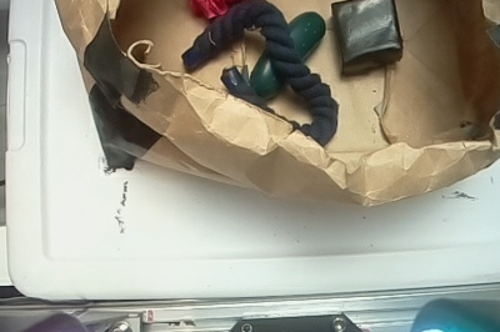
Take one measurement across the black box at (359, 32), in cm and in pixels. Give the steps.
Actual size ~ 4.2 cm
Endpoints: (337, 37), (399, 26)
Apparent size = sqrt((399 - 337)**2 + (37 - 26)**2) = 63 px
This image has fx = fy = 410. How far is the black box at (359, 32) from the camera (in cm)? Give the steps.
Depth = focal length * actual size / apparent size = 410 * 4.2 / 63 = 27.3 cm
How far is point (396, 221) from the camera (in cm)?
28.4
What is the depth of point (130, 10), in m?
0.298
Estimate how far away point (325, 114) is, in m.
0.277
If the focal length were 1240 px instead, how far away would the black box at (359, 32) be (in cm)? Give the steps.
Depth = focal length * actual size / apparent size = 1240 * 4.2 / 63 = 82.7 cm
